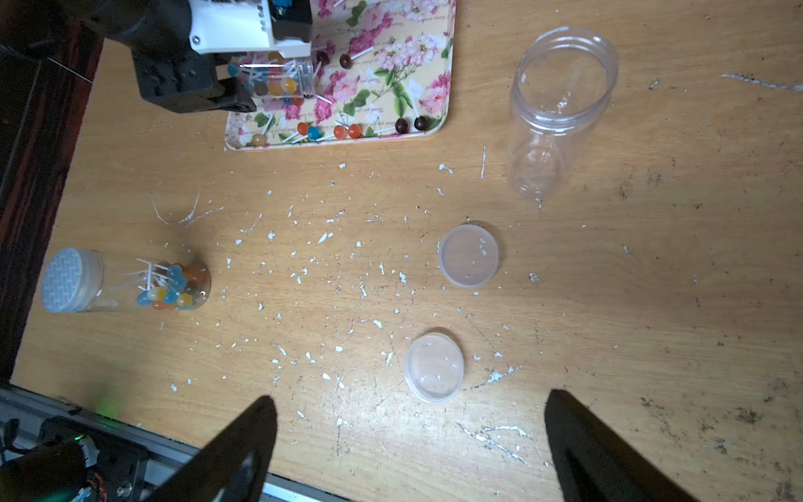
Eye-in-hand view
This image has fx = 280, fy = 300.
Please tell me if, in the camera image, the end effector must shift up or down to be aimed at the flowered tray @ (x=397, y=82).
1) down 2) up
2)
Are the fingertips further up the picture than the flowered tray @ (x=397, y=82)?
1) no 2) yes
1)
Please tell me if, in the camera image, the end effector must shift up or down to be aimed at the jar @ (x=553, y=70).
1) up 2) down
1)
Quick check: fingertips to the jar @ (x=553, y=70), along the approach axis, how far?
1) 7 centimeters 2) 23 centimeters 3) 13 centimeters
3)
